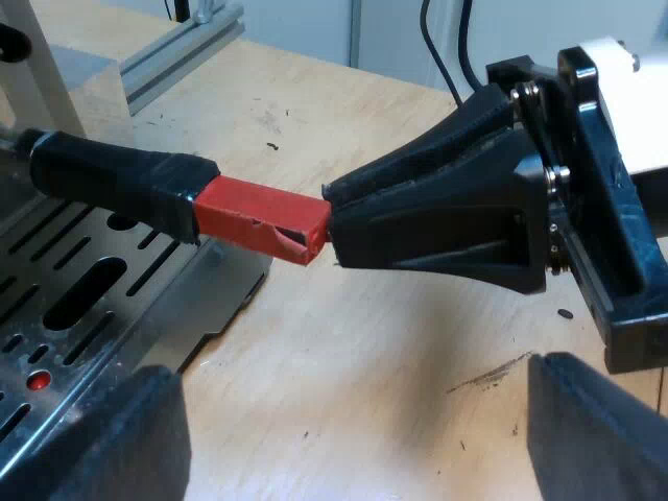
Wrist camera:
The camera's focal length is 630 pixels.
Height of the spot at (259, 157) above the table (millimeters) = 0
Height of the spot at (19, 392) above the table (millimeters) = 56
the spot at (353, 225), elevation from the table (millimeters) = 171
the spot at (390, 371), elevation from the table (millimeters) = 0
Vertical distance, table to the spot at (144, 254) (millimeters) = 56
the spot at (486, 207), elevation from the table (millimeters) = 185
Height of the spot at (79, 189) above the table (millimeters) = 149
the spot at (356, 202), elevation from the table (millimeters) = 170
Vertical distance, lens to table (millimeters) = 305
